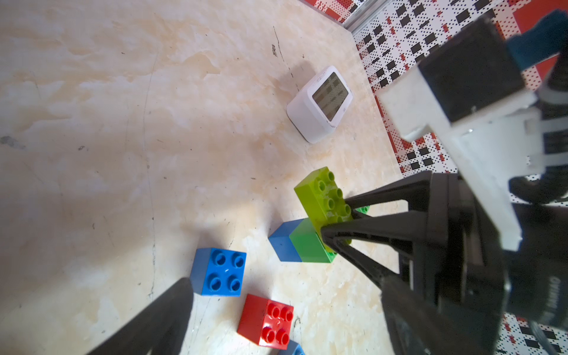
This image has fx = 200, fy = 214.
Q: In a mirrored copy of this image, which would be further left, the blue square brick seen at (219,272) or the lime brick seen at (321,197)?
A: the lime brick
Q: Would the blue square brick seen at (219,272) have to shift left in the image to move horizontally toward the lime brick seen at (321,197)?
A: no
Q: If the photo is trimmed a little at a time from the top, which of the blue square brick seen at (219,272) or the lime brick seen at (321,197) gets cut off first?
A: the lime brick
